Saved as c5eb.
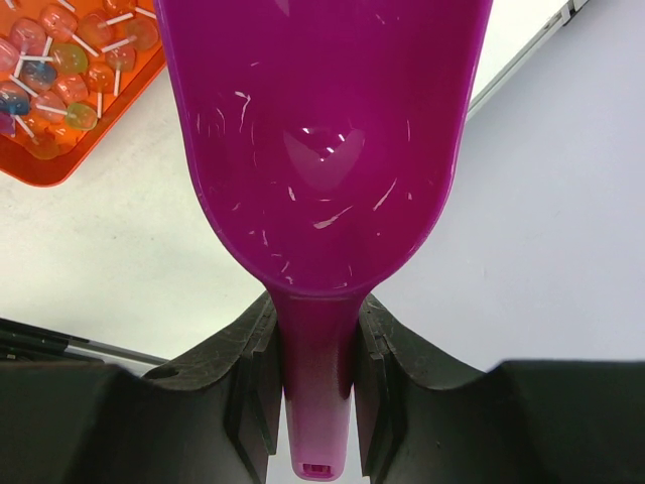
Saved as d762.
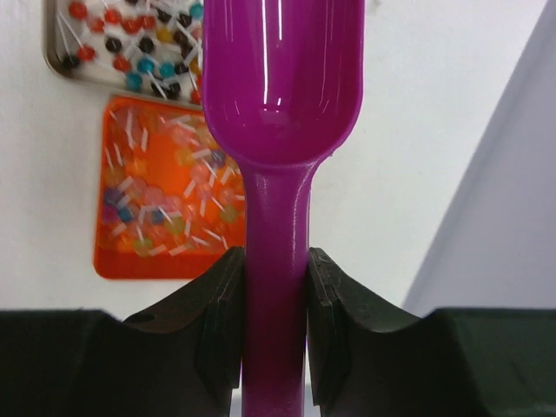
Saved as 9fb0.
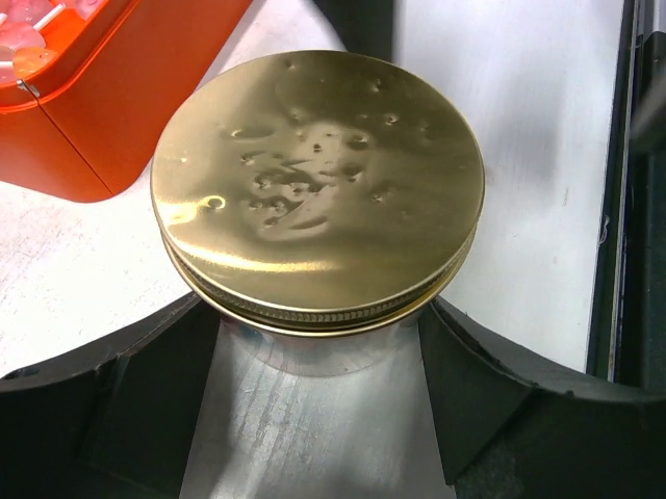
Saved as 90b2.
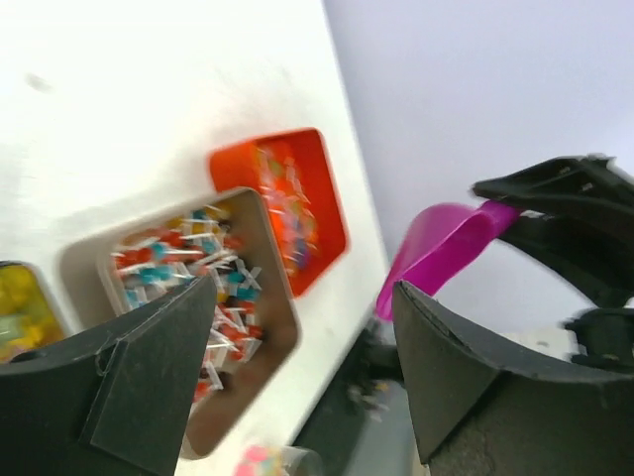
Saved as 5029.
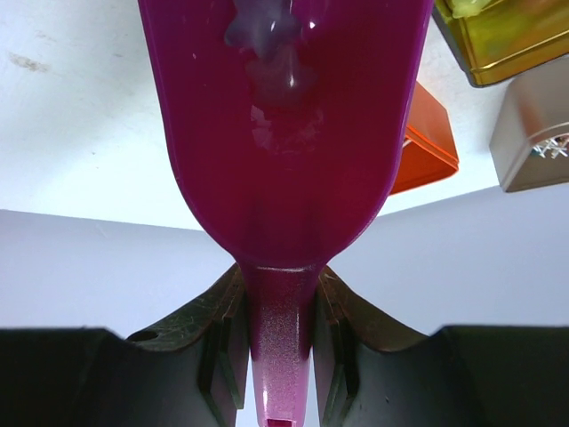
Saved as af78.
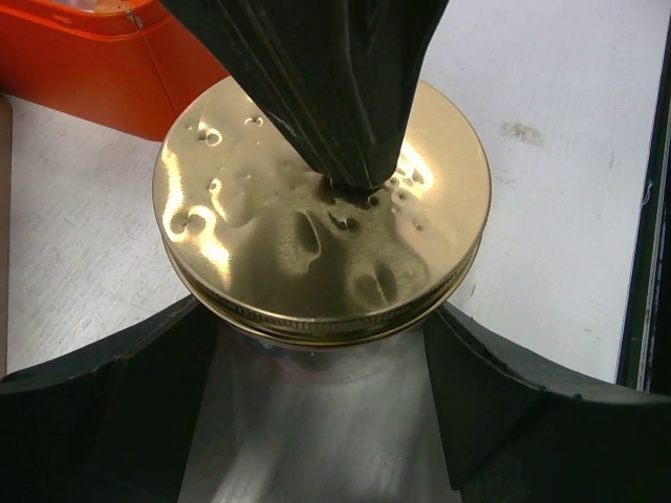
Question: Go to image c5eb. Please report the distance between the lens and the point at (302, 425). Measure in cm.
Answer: It's 12.8 centimeters away.

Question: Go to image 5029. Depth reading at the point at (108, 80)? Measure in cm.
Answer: I'd say 23.7 centimeters.

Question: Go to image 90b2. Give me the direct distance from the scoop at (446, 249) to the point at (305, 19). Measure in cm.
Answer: Just about 55.6 centimeters.

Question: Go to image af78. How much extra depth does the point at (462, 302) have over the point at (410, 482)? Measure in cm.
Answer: My estimate is 2.6 centimeters.

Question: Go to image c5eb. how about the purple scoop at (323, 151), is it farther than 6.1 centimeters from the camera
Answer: yes

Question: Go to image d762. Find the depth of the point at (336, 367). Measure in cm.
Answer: The depth is 7.5 centimeters.

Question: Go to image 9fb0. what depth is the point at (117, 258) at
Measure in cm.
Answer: Roughly 16.0 centimeters.

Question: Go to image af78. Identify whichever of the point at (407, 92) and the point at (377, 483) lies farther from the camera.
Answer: I think the point at (377, 483).

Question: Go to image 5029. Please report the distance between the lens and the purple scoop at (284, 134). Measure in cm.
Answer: Around 7.9 centimeters.

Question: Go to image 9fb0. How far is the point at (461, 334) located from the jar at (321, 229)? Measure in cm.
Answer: They're about 4.5 centimeters apart.

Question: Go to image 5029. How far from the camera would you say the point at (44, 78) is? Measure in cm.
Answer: Close to 22.8 centimeters.

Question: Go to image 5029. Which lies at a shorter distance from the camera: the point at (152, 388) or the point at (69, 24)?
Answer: the point at (152, 388)

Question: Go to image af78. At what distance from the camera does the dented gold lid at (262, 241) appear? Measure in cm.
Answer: That's 8.9 centimeters.

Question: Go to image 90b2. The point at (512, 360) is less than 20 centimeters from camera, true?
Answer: yes

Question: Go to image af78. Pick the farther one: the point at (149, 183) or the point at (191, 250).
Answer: The point at (149, 183) is farther.

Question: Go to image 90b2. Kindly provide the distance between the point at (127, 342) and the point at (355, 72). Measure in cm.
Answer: I'd say 85.2 centimeters.

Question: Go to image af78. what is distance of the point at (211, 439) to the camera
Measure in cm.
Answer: Depth: 13.3 centimeters.

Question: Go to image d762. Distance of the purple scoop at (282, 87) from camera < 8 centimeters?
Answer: no

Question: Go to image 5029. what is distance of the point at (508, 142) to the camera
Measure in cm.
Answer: The camera is 32.7 centimeters from the point at (508, 142).

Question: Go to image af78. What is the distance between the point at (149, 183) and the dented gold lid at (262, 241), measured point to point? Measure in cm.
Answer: 11.0 centimeters or so.

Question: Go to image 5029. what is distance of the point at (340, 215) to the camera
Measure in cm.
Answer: 8.8 centimeters or so.

